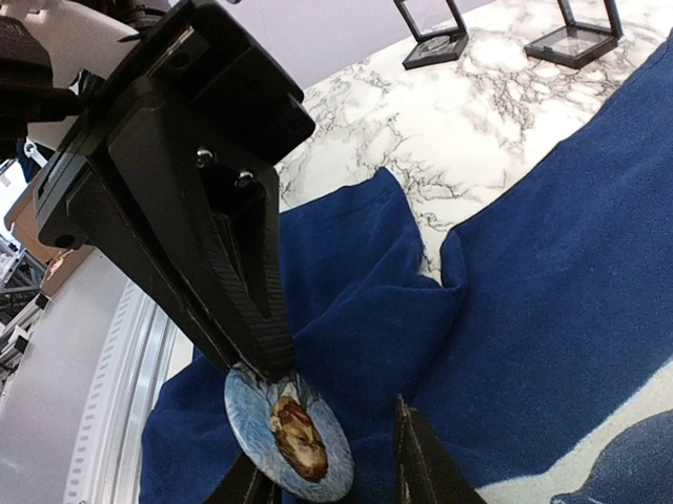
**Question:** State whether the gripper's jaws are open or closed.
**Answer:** Closed on an object

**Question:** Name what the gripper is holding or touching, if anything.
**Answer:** A round blue disc with a painted figure

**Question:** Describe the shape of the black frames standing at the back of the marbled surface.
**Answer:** They are angular, with an upright open frame rising from a flat, four-sided base.

**Question:** Where along the depth axis is the spot at pixel [571, 113], counting from the camera?
**Answer:** 0.201m

